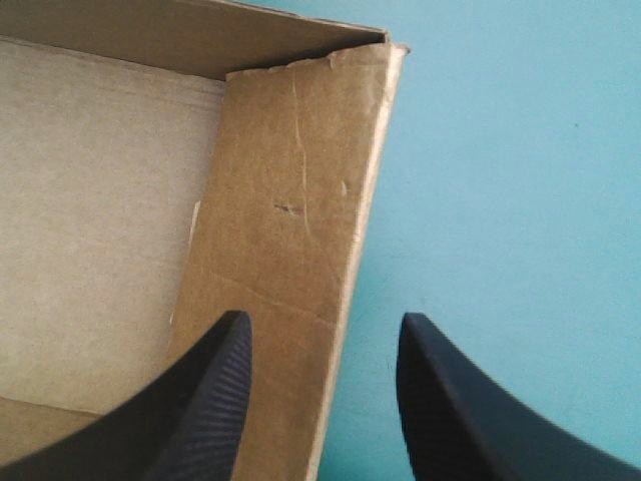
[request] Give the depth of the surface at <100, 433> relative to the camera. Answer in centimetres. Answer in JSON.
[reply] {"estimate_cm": 6.9}
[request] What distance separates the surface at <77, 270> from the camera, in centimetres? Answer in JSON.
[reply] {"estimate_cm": 24.3}
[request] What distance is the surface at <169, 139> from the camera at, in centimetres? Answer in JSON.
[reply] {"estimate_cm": 24.4}
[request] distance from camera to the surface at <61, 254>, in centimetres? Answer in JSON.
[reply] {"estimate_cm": 24.2}
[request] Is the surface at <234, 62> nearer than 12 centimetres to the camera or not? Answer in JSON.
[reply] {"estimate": false}
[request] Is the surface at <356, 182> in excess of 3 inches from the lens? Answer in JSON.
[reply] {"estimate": true}
